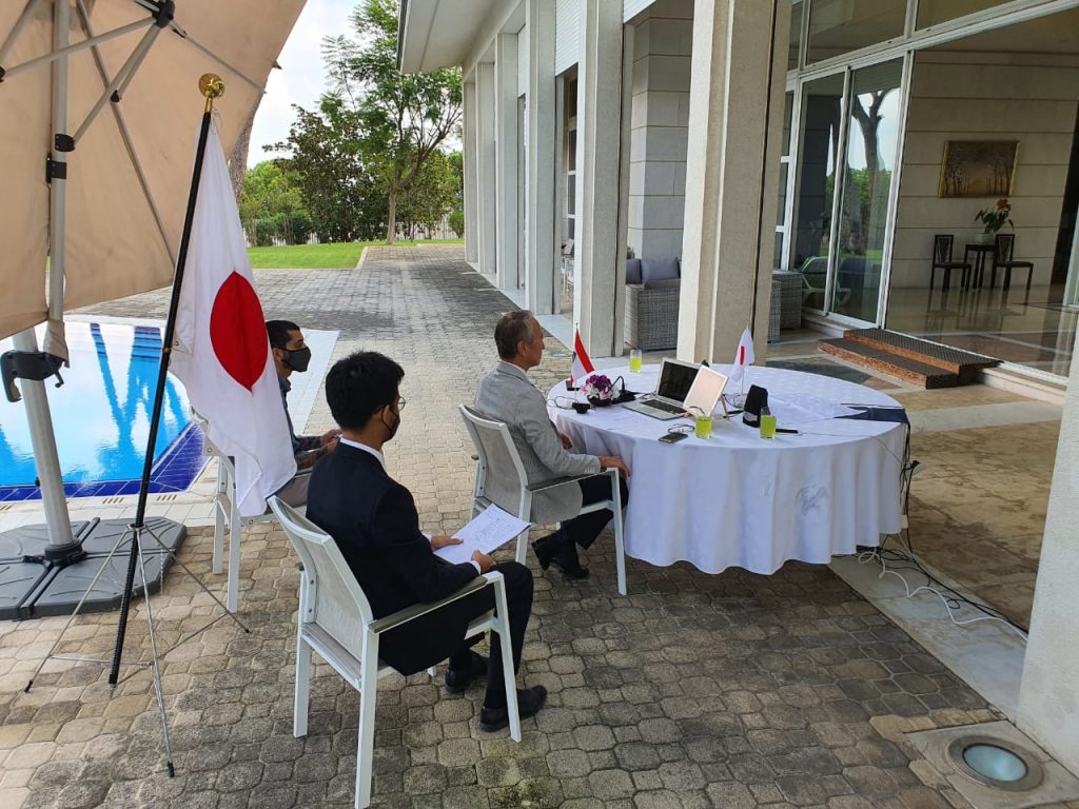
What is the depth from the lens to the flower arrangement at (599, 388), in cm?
409.0
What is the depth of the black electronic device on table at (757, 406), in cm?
370.3
